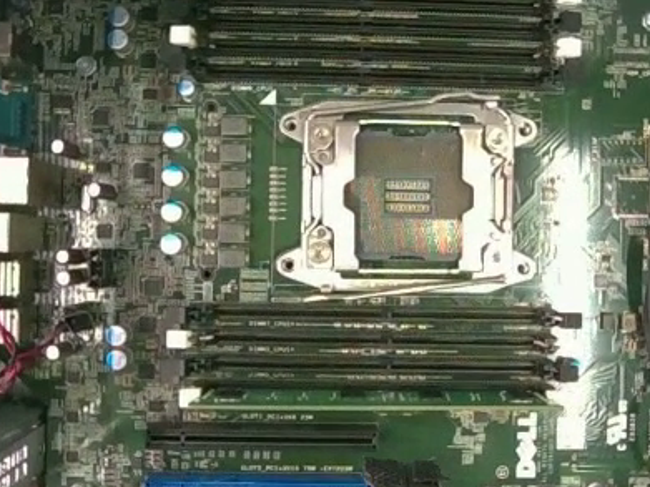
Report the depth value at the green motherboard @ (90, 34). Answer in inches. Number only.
10.7
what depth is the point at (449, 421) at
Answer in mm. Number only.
266
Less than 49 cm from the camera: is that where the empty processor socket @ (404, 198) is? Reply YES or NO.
YES
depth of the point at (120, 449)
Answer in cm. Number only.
27.1
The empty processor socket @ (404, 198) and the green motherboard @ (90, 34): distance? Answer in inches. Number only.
5.7
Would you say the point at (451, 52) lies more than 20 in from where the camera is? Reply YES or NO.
NO
